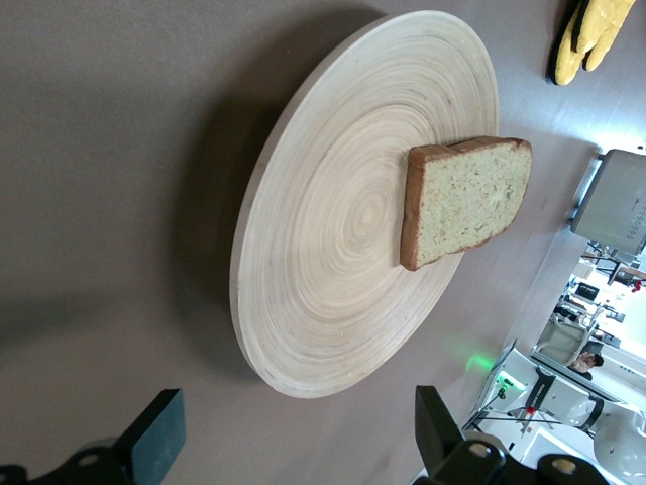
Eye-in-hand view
- tool-frame planar end effector move to the plate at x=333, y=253: right 1.6 cm and up 4.4 cm
- tool-frame planar end effector move to the bread: right 14.0 cm and up 8.8 cm
- depth to the bread: 36.1 cm
